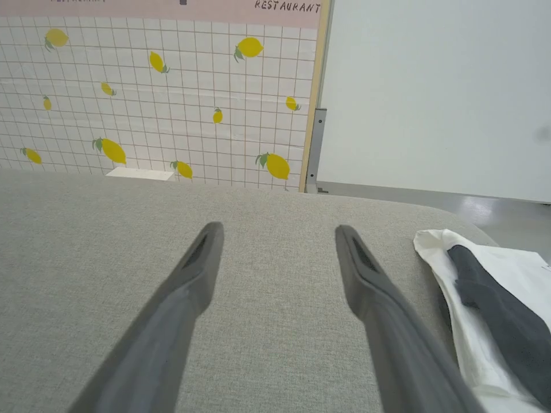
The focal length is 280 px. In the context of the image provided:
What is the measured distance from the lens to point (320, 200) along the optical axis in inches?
18.21

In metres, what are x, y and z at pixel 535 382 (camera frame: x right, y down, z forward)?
(0.193, 0.131, 0.203)

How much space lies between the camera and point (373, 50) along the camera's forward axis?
924mm

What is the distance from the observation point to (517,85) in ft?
3.089

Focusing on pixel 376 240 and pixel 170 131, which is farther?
pixel 170 131

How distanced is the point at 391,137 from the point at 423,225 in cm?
73.1

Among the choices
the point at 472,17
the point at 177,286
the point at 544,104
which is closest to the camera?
the point at 177,286

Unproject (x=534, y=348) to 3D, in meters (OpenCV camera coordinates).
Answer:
(0.198, 0.109, 0.211)

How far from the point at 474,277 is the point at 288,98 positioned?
735 mm

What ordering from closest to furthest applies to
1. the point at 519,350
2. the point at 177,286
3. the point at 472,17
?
the point at 177,286, the point at 519,350, the point at 472,17

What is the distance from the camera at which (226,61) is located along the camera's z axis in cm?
82.5

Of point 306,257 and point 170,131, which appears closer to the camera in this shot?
point 306,257

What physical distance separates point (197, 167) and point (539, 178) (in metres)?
1.325

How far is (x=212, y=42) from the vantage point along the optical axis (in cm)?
80.1

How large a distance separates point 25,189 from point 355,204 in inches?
20.89

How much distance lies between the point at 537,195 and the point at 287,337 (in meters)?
1.395

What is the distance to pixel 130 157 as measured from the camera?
101.2 cm

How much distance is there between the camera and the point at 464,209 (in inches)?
48.75

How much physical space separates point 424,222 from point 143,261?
399mm

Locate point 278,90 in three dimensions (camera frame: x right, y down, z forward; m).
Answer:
(0.009, -0.351, 0.856)

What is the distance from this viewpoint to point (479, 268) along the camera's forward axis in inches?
10.94

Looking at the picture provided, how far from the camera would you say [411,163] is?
111.1cm

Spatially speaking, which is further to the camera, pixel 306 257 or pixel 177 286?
pixel 306 257
